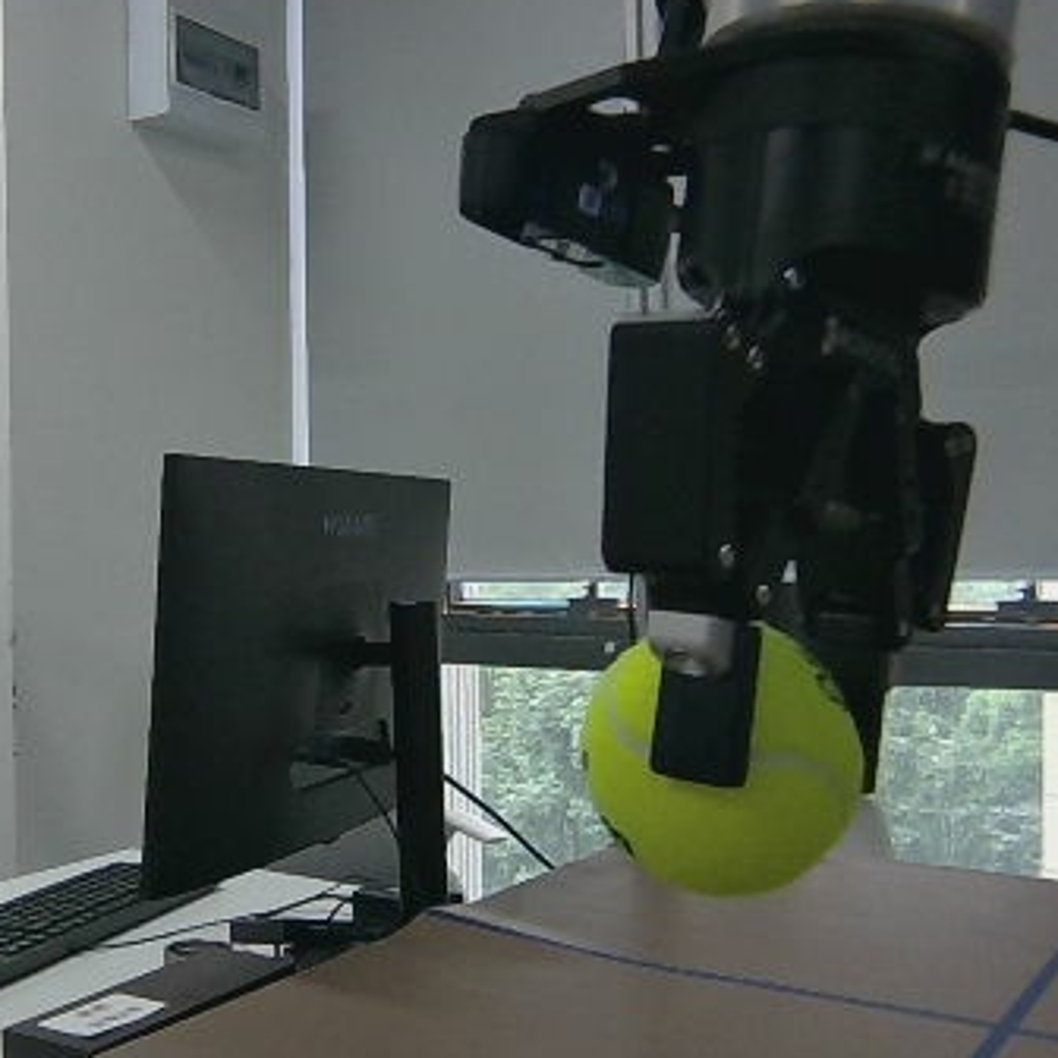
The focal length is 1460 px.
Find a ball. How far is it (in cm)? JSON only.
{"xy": [725, 842], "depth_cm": 33.8}
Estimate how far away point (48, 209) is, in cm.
245.1
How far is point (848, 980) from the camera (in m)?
0.925
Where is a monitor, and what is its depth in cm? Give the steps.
Pixel: (303, 574)
Edges: (295, 851), (316, 468)
Size in the image = √((316 − 295)² + (851 − 468)²) = 384 px
True size ≈ 31.7 cm
Distance = focal length × true size / size in the image = 1460 × 31.7 / 384 = 120.5 cm
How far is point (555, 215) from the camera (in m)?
0.401
